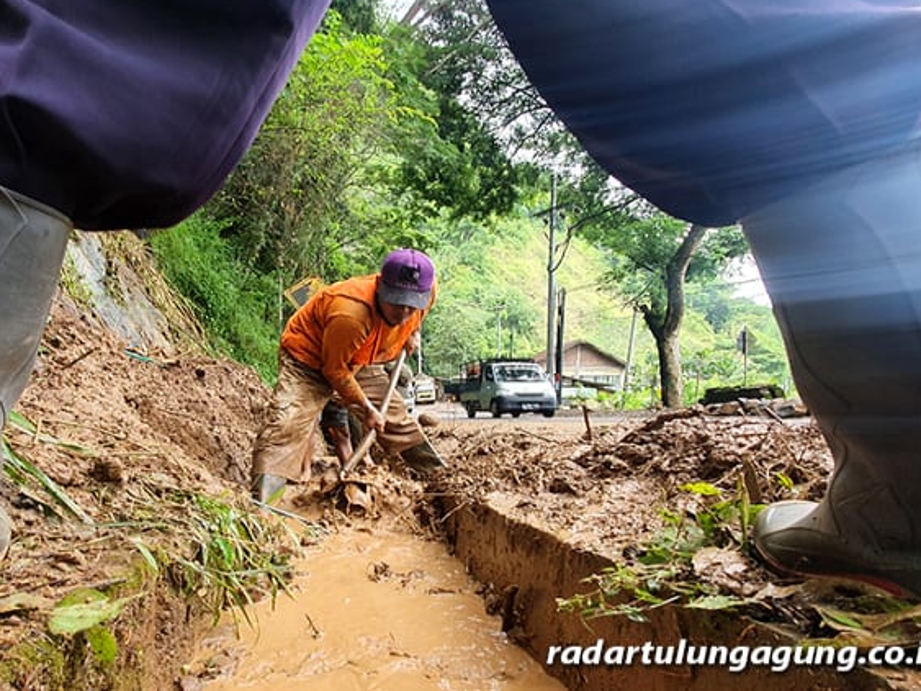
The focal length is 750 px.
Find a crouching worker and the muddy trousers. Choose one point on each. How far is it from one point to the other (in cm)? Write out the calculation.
Crouching worker: pixel (347, 370), depth ≈ 359.1 cm
Muddy trousers: pixel (305, 413), depth ≈ 362.4 cm
Difference across the image ≈ 29.5 cm
Depth difference = 362.4 - 359.1 = 3.3 cm
Total distance = √(difference across the image² + depth difference²) = √(29.5² + 3.3²) = 29.7 cm
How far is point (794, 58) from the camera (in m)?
1.232
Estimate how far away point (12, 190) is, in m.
1.179
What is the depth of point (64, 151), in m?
1.174
